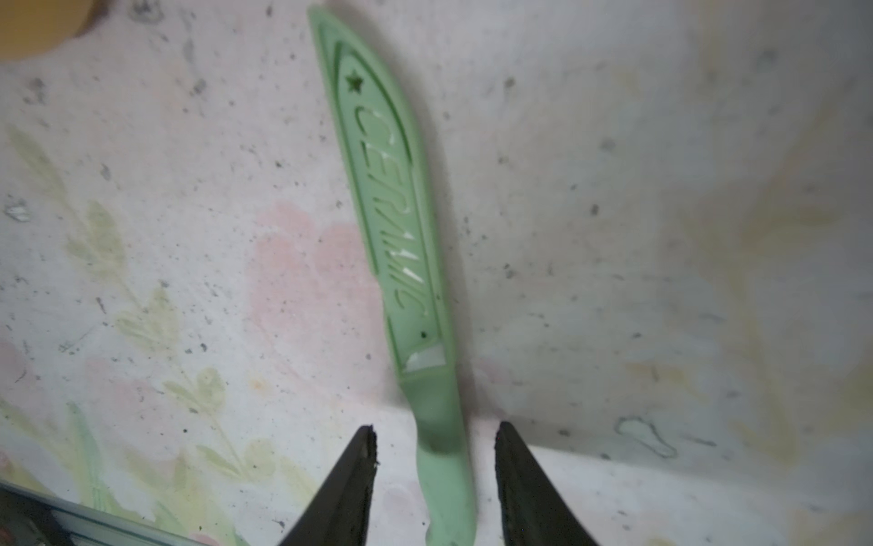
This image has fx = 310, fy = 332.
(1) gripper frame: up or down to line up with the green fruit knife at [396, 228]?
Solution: up
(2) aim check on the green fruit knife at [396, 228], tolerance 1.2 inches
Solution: no
